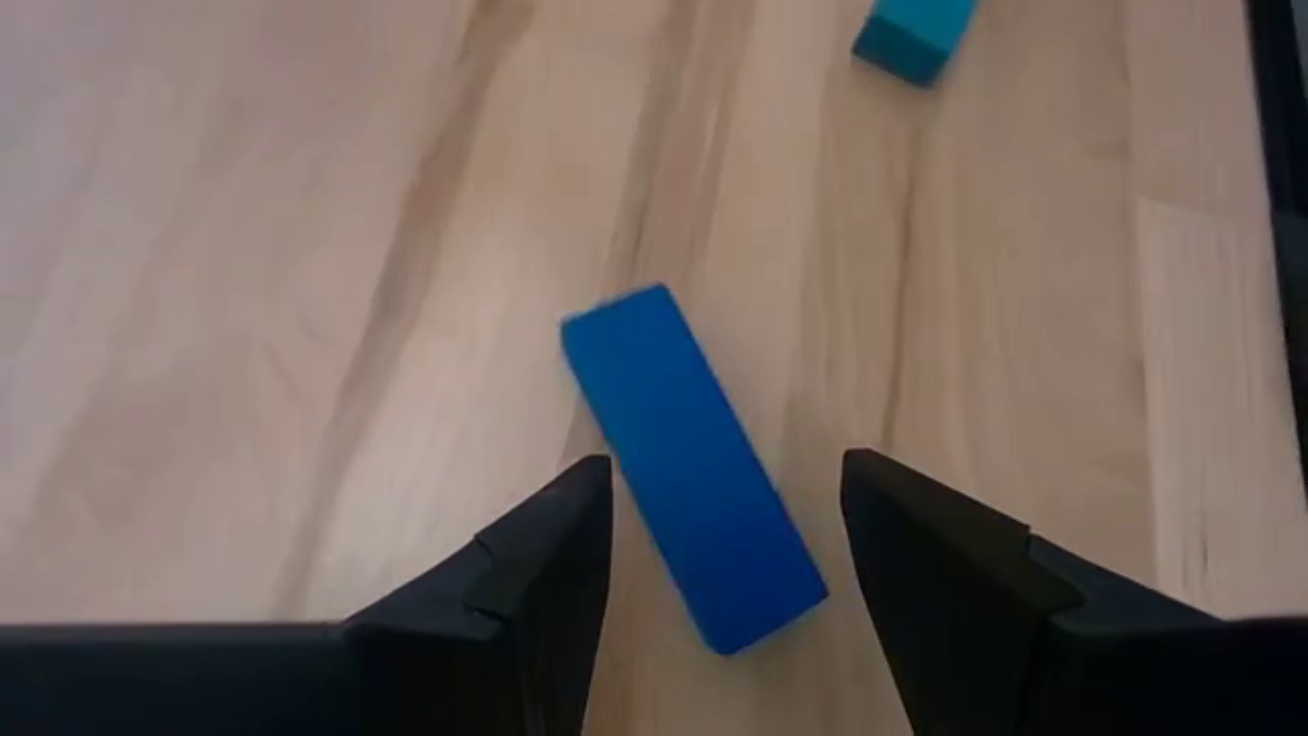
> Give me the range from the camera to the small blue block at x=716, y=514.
about 12.6 centimetres
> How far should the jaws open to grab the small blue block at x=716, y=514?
about 2.5 centimetres
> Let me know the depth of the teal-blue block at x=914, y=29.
about 16.9 centimetres
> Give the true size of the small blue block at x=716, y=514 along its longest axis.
about 7.0 centimetres
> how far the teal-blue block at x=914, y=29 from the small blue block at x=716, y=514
about 13.5 centimetres
